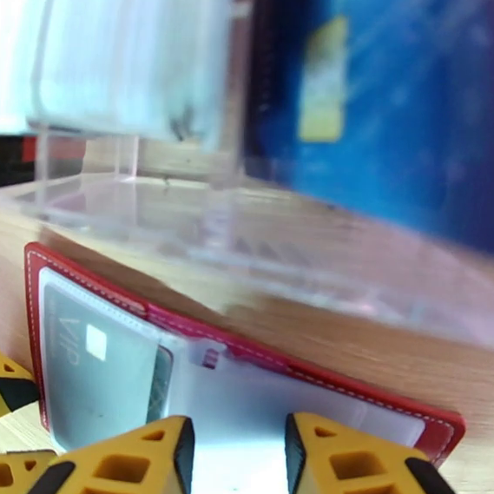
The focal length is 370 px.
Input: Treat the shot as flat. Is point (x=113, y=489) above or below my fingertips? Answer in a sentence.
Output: Point (x=113, y=489) appears below the fingertips in the shot.
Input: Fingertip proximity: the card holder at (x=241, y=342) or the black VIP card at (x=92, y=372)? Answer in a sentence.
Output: The card holder is nearest.
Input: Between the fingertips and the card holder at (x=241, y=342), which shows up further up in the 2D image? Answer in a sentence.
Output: The card holder at (x=241, y=342) is further up in the 2D image.
